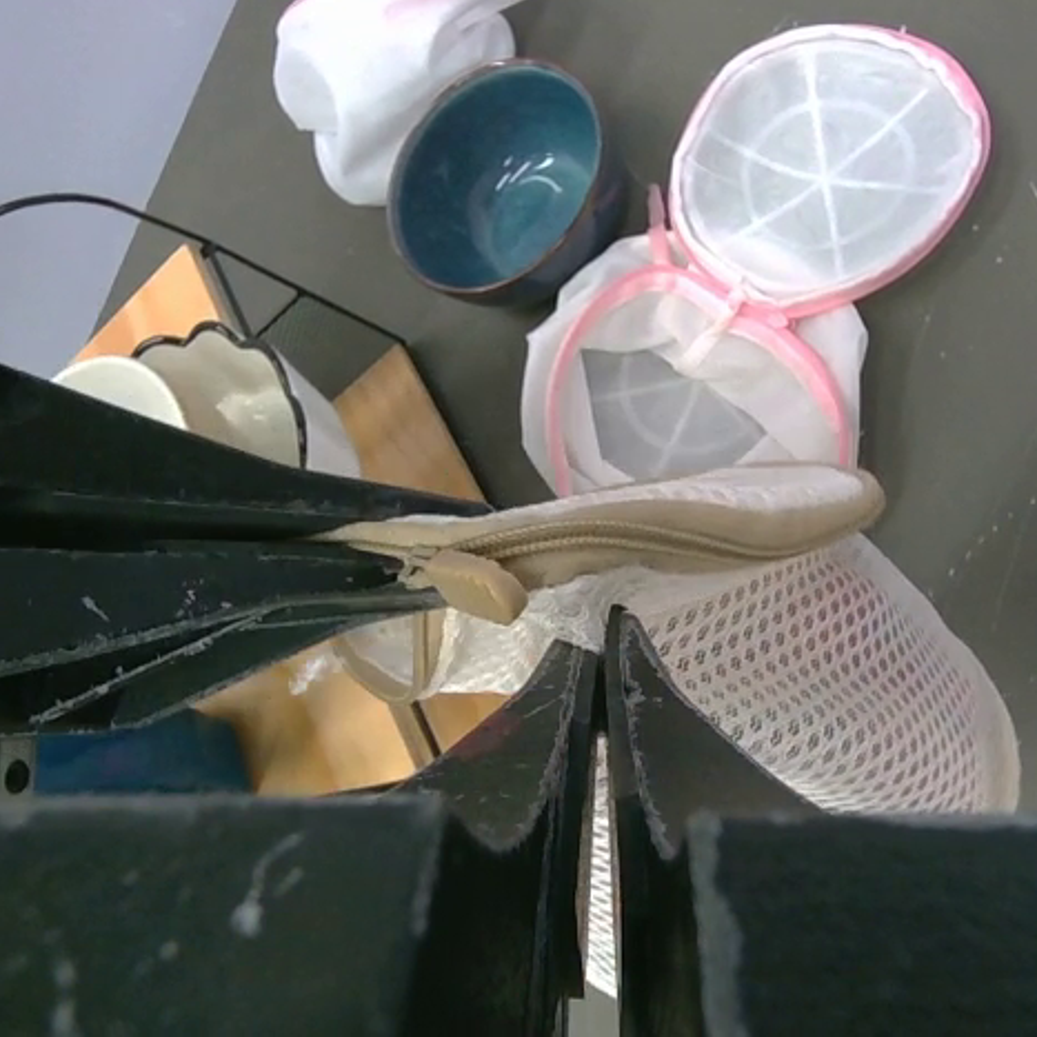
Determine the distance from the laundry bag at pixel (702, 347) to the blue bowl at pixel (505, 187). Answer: 181 millimetres
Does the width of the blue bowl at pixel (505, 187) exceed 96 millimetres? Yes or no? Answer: yes
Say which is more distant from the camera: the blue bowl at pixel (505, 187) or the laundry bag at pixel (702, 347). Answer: the blue bowl
